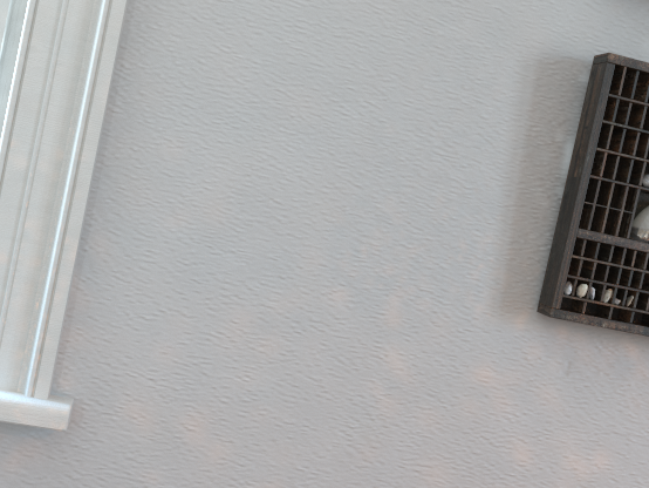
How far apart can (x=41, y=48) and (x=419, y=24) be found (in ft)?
1.83

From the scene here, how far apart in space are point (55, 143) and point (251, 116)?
0.92ft

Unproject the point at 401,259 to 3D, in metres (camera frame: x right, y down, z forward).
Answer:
(0.12, 0.02, 1.60)

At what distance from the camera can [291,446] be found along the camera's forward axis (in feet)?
5.20

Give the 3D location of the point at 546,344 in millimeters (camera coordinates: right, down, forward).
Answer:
(356, 161, 1647)

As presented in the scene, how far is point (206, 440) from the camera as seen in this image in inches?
61.6

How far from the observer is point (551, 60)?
5.35ft

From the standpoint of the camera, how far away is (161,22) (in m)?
1.53

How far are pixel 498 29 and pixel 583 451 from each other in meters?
0.69

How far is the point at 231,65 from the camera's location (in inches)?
61.1

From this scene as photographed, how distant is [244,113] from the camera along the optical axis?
156 cm

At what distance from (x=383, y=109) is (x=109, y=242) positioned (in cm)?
45

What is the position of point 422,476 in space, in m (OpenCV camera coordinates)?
(0.15, 0.37, 1.62)

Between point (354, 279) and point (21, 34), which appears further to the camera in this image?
point (354, 279)

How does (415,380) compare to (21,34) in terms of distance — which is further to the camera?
(415,380)

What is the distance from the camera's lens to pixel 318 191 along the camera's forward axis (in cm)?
158

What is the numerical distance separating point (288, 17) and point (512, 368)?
0.65 m

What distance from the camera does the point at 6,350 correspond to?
149 centimetres

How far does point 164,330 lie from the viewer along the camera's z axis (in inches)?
61.0

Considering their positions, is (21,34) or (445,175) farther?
(445,175)

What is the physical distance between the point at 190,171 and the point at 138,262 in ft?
0.50
